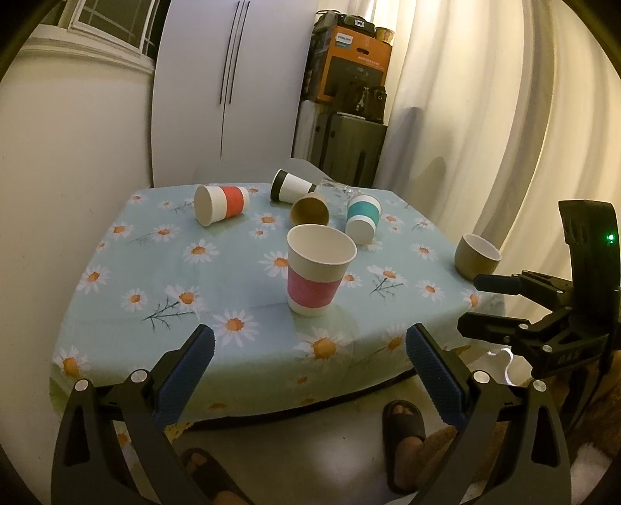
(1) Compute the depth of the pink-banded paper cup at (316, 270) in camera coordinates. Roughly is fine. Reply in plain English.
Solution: It's roughly 23 cm from the lens.
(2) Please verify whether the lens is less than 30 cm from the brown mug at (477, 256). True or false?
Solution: false
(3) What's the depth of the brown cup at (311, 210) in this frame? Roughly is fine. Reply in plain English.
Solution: Somewhere near 43 cm.
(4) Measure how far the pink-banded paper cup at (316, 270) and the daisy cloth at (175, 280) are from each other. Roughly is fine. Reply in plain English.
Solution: Roughly 20 cm in a straight line.
